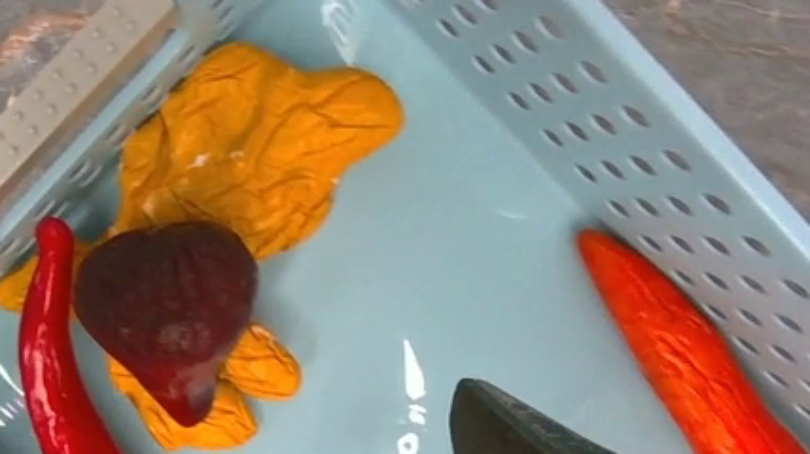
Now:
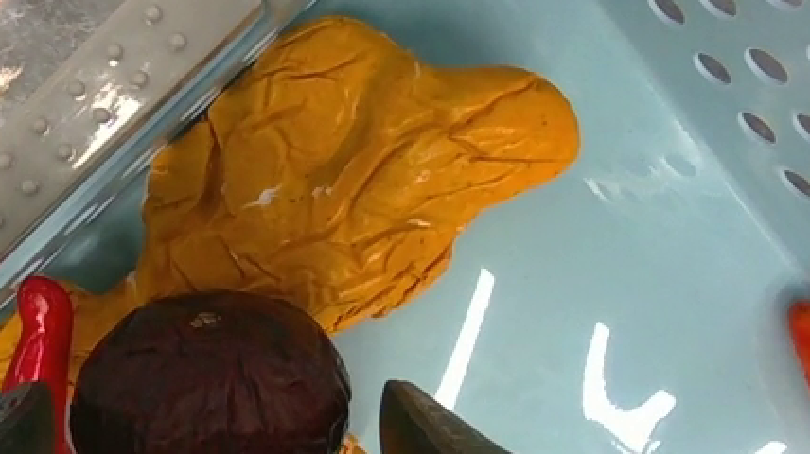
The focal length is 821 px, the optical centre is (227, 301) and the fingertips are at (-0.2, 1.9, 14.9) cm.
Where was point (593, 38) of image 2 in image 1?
[414, 56]
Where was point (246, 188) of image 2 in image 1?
[187, 155]
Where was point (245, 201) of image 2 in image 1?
[186, 164]
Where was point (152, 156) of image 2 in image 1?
[124, 138]
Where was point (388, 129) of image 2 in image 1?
[275, 109]
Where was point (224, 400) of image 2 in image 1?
[171, 262]
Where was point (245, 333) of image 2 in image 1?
[186, 231]
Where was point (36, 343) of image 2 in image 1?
[49, 261]
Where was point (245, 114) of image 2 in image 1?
[182, 106]
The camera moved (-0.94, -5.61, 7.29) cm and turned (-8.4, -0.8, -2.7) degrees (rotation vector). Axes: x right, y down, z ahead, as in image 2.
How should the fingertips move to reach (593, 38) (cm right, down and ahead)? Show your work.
Match in image 1: (414, 56)
Lens distortion: small
Corrected for the turn = (414, 56) rotated by (8.4, 0.8, 2.7) degrees = (452, -73)
Shift in x = 452 − 593 = -141 px
Pixels from centre = 452 − 227 = 225 px
Depth = (focal length × move right − pixels from centre × move ahead) / shift = (821 × (-0.94) − 225 × 7.29) / (-141) = (-771.74 − 1640.25) / (-141) = -2411.99 / (-141) = 17.1 cm
Right of the camera = (x − centre x) × depth / focal length = (593 − 227) × 17.1 / 821 = 7.6 cm
Down from the camera = (y − centre y) × depth / focal length = (38 − 301) × 17.1 / 821 = -5.5 cm
From the fingertips = (right, down, depth) − fingertips = (7.6, -5.5, 17.1) − (-0.2, 1.9, 14.9) = (7.8, -7.4, 2.2) cm
Between the fingers? no
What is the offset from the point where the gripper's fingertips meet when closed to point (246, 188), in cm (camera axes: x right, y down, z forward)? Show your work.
Match in image 1: (187, 155)
Lens distortion: small
Corrected for the turn = (187, 155) rotated by (8.4, 0.8, 2.7) degrees = (207, 25)
Shift in y = 25 − 188 = -163 px
Pixels from centre = 25 − 301 = -276 px
Depth = (focal length × move down − pixels from centre × move ahead) / shift = (821 × (-5.61) − (-276) × 7.29) / (-163) = (-4605.81 − (-2012.04)) / (-163) = -2593.77 / (-163) = 15.9 cm
Right of the camera = (x − centre x) × depth / focal length = (246 − 227) × 15.9 / 821 = 0.4 cm
Down from the camera = (y − centre y) × depth / focal length = (188 − 301) × 15.9 / 821 = -2.2 cm
From the fingertips = (right, down, depth) − fingertips = (0.4, -2.2, 15.9) − (-0.2, 1.9, 14.9) = (0.6, -4.1, 1.0) cm
Between the fingers? no
